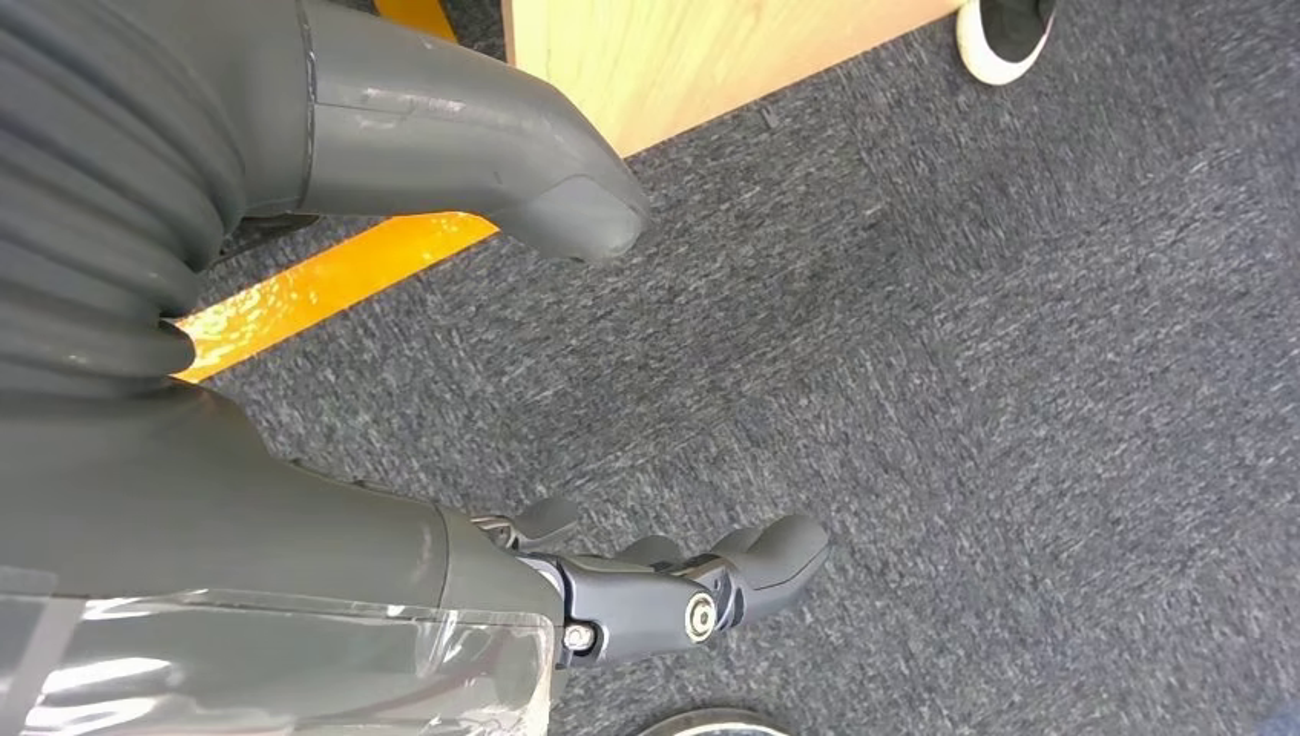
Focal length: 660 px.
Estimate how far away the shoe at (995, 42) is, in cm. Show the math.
Physical span: about 10.1 cm
Endpoints: (958, 42), (1044, 42)
Span in pixels = 1044 - 958 = 86 px
Distance from the camera = focal length * physical span / span in pixels = 660 * 10.1 / 86 = 77.5 cm
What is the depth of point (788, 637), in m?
0.80
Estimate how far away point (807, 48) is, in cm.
65.5
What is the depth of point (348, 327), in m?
0.71
